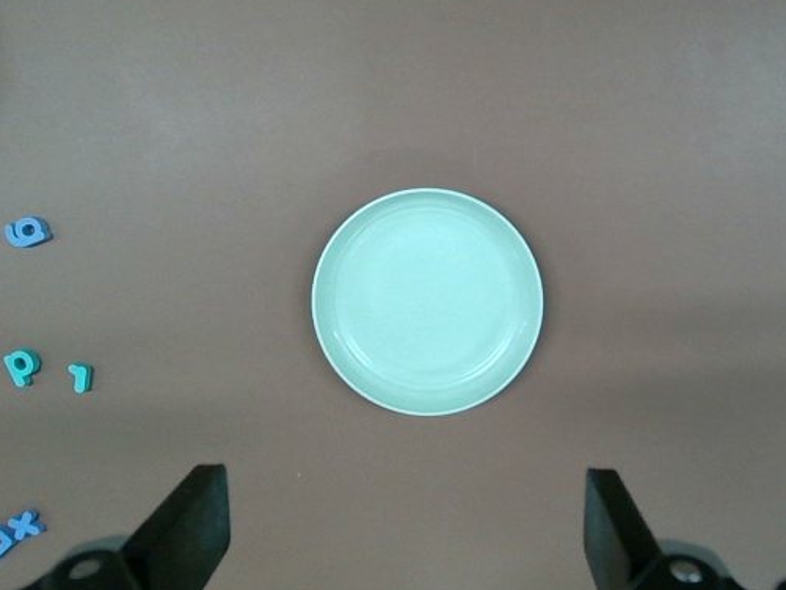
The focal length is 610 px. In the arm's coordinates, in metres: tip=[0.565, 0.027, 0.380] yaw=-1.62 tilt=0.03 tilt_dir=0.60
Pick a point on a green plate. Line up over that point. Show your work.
Green plate: at (425, 283)
Where the gripper would land: (443, 289)
Offset right in the picture: about -0.015 m
Offset up in the picture: about 0.005 m
Picture right, in the arm's axes = (cos(yaw), sin(yaw)) = (cos(-1.62), sin(-1.62)) = (-0.049, -0.999)
Picture up, in the arm's axes = (-sin(yaw), cos(yaw)) = (0.999, -0.049)
Move = offset right * picture right + offset up * picture up = -0.015 * (-0.049, -0.999) + 0.005 * (0.999, -0.049) = (0.006, 0.015) m
Target = tip + move = (0.565, 0.027) + (0.006, 0.015) = (0.571, 0.042) m
Length of the move = sqrt(0.006^2 + 0.015^2) = 0.016 m
Already lined up (within 0.02 m)? 0.016 < 0.02, so yes
